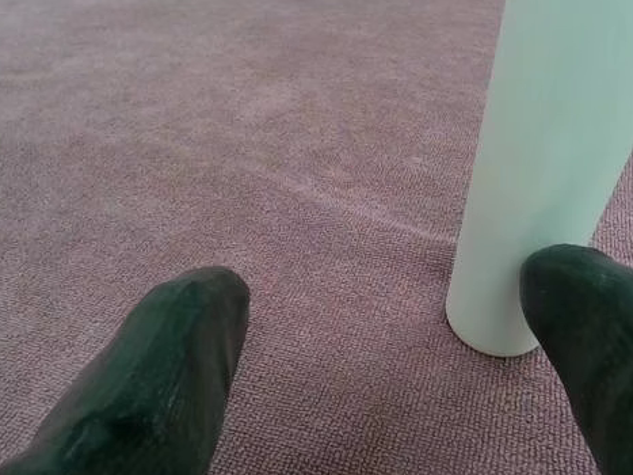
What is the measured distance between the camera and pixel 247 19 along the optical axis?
365mm

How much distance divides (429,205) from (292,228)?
5.0cm

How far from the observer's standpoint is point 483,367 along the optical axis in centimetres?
13.6

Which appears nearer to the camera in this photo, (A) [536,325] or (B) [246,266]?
(A) [536,325]

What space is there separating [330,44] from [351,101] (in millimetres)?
79

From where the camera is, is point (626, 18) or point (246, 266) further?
point (246, 266)

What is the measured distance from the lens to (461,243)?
0.394 ft

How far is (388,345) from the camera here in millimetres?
143

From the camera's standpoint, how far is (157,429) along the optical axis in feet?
0.21

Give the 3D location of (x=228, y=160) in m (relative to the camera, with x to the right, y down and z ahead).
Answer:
(-0.035, -0.031, 0.223)

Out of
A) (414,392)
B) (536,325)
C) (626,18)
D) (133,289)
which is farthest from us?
(133,289)

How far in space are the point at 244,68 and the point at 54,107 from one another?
0.10m

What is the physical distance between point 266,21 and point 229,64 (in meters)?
0.08

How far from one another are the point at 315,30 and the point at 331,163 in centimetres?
16.1

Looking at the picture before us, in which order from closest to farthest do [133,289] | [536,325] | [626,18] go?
[626,18]
[536,325]
[133,289]

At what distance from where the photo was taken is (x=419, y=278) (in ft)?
0.54

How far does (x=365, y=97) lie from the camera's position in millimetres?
268

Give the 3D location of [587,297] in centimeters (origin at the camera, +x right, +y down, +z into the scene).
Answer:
(4.3, 1.0, 8.5)

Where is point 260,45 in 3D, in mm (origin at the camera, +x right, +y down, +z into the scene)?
(-32, -113, 325)

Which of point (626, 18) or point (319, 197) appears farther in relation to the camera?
point (319, 197)

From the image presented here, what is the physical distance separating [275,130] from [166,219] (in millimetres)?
73

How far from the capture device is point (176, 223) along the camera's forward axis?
0.19 metres

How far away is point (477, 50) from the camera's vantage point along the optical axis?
312 millimetres
